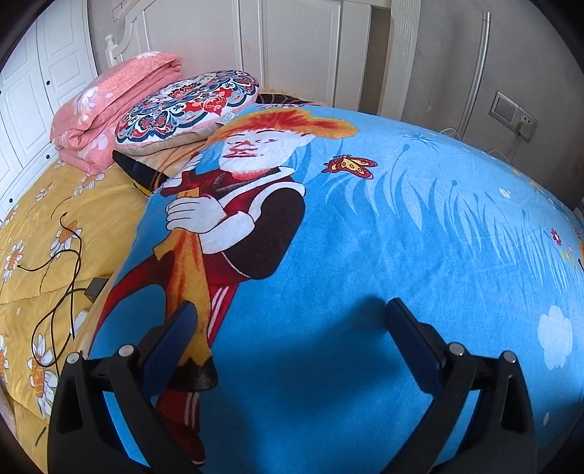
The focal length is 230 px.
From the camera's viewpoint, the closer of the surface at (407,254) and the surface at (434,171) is the surface at (407,254).
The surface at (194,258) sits 130 mm from the camera.
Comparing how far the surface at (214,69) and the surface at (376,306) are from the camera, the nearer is the surface at (376,306).
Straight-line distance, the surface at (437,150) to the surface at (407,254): 161 mm.
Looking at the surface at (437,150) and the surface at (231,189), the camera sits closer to the surface at (231,189).
